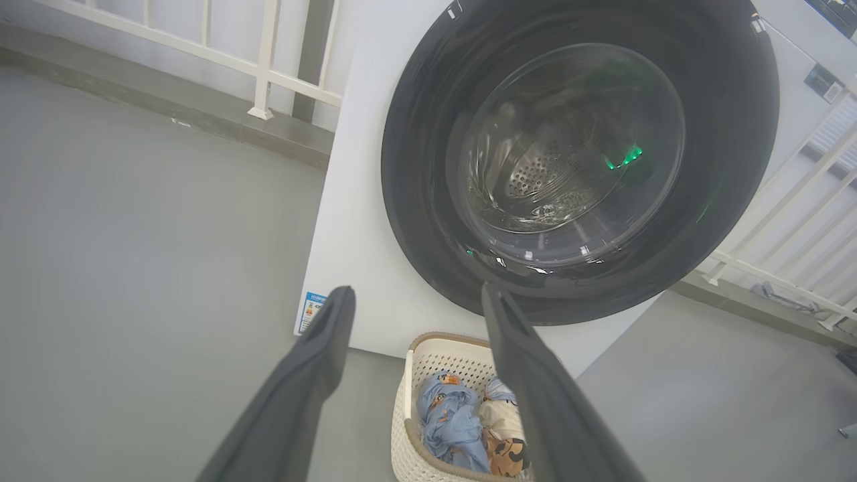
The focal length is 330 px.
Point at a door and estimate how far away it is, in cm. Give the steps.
Location: (415, 221)
Edge pixels: (381, 162), (767, 162)
Size in pixels = 767 - 381 = 386 px
Real size ≈ 46.7 cm
Depth = focal length · real size / size in pixels = 330 · 46.7 / 386 = 39.9 cm
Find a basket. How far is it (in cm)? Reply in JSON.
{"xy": [428, 348], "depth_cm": 56.6}
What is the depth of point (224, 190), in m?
0.867
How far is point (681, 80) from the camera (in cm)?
36.7
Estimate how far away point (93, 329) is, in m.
0.475
